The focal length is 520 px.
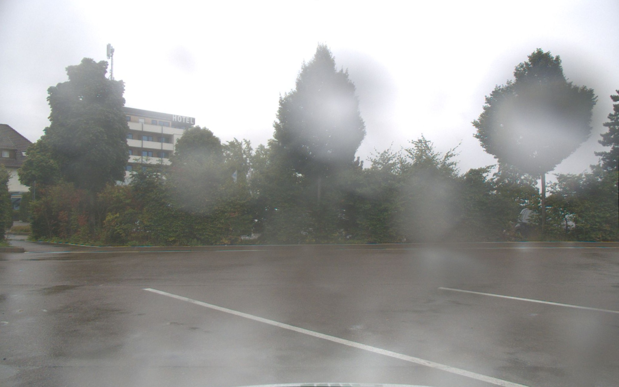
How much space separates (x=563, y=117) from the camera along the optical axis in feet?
55.1

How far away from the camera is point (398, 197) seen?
57.3ft

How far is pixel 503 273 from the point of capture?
1018 centimetres

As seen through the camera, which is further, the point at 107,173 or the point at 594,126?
the point at 107,173

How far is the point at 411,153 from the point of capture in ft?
59.0

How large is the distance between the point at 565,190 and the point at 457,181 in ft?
12.4

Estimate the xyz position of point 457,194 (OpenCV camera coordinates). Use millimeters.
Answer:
(4772, 140, 17377)

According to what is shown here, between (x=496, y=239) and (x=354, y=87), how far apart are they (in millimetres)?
6976

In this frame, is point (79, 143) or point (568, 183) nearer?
point (568, 183)

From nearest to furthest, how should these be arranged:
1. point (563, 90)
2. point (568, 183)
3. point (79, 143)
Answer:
1. point (563, 90)
2. point (568, 183)
3. point (79, 143)

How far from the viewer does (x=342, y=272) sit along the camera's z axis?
34.5ft

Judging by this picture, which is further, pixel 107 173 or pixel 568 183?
pixel 107 173

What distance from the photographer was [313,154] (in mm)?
17429

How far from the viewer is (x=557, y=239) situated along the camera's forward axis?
17.4 metres

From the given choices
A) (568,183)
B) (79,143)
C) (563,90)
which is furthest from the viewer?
(79,143)

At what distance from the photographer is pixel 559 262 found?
454 inches

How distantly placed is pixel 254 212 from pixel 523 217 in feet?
30.0

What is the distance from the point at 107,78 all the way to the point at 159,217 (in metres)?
8.37

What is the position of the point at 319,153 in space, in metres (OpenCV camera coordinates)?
(0.18, -1.16, 17.36)

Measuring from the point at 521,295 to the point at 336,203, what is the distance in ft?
32.7

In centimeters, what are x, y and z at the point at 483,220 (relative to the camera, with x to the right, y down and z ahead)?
(560, 96, 1728)

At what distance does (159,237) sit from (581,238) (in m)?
14.3

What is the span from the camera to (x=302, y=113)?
17366 mm
